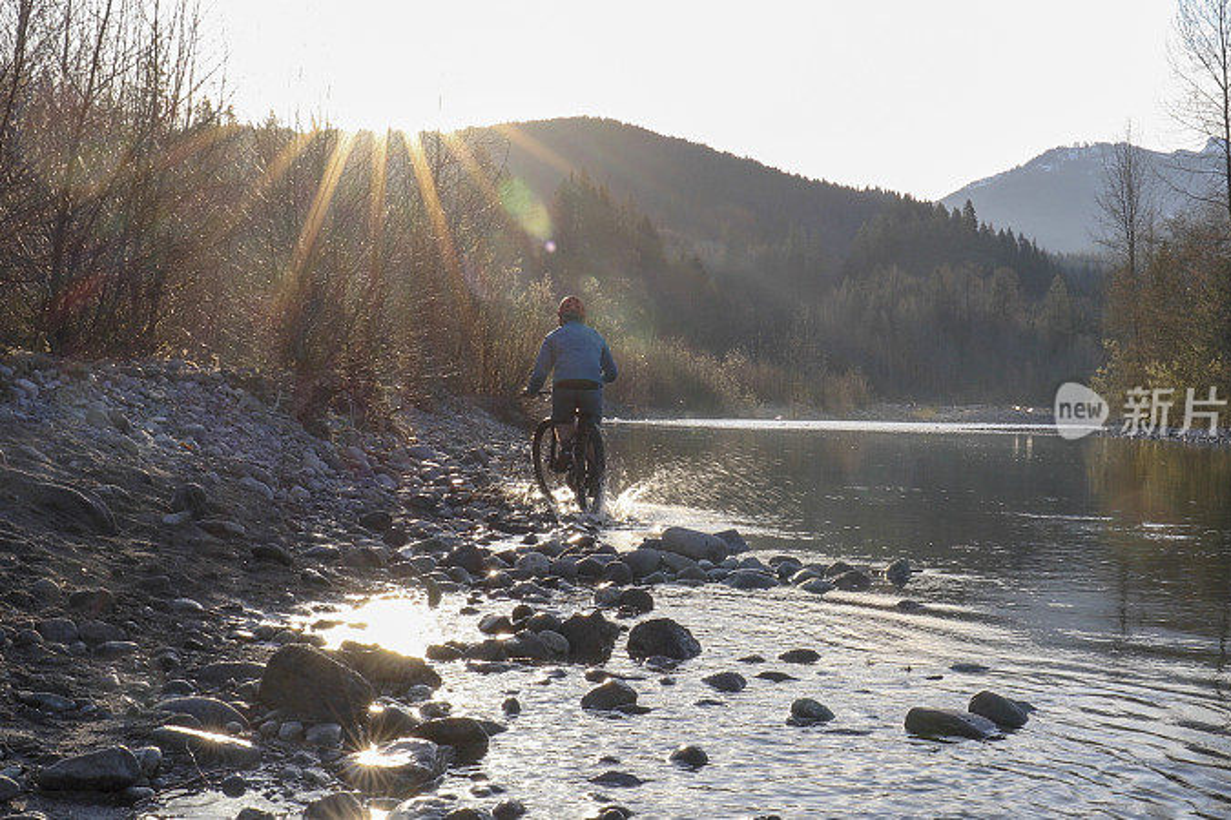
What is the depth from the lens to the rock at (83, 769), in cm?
344.1
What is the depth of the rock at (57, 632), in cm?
460.4
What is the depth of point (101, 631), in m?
4.727
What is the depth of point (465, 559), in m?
8.285
